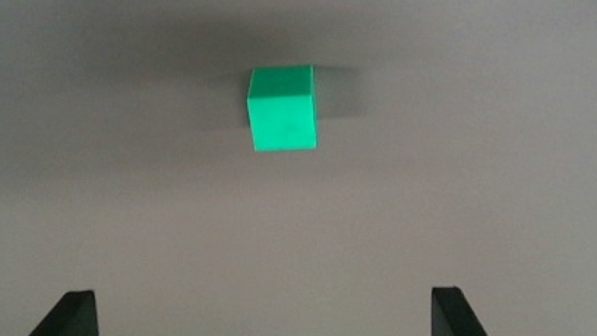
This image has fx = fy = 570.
How much distance separates the camera from the green cube (centimetres)? Just the number.
Answer: 31.1
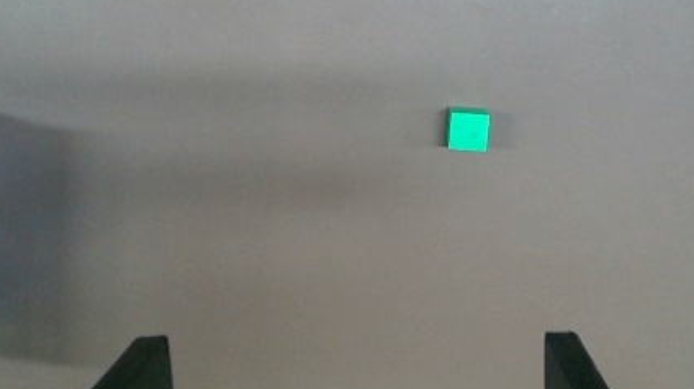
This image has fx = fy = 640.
How much distance separates the camera from the green cube (centimetres)? Just the number.
Answer: 58.9
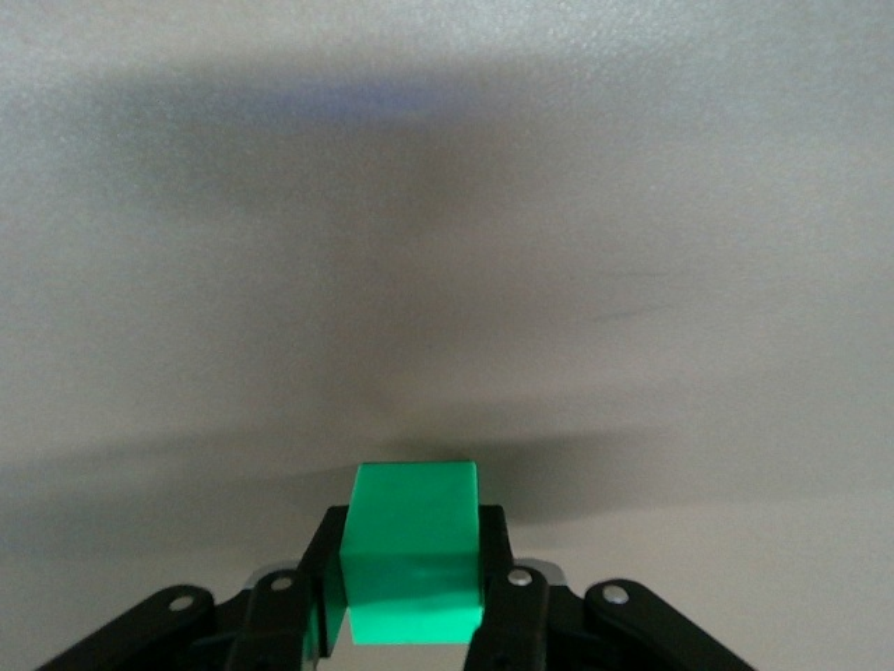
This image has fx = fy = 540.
How much distance separates the camera from the green cube (centimetres)? Just the number.
Answer: 13.0
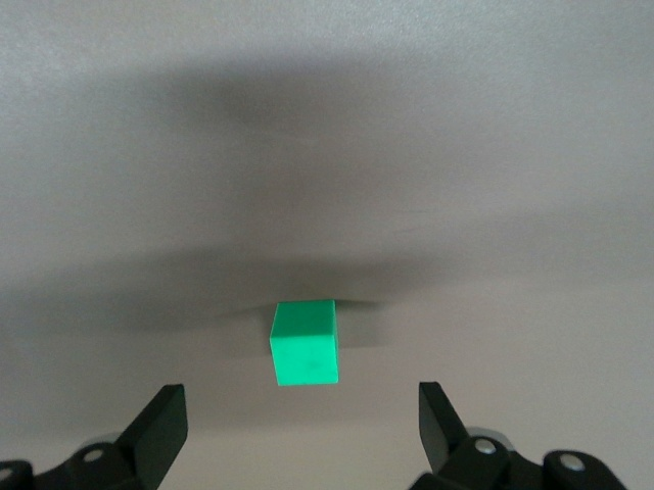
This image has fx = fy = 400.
How much distance separates the camera from the green cube (centimetres)? Just the number.
Answer: 21.2
